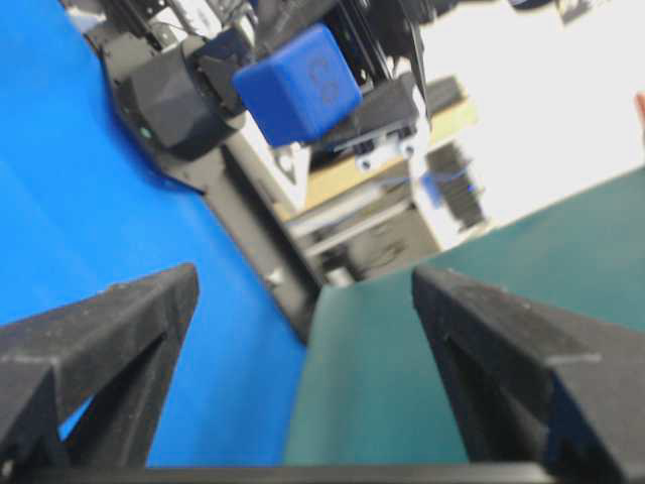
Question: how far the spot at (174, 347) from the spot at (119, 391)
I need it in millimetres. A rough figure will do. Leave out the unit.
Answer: 16

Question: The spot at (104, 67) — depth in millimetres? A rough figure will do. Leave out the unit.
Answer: 712

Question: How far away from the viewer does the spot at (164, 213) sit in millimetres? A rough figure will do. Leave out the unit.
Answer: 720

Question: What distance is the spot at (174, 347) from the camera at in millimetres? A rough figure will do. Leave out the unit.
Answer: 139

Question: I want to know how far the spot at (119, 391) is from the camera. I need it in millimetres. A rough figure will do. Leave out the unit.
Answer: 126

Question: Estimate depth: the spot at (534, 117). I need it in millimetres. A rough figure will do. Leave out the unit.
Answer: 3047

